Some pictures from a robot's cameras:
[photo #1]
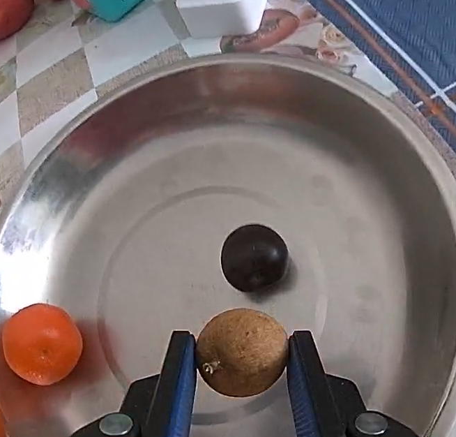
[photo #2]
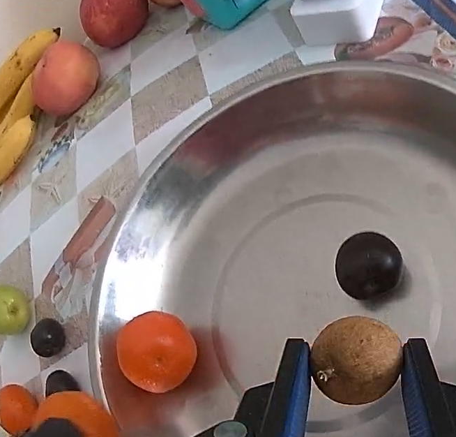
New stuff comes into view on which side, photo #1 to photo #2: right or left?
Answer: Left
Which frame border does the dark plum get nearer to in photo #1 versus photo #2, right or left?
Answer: Left
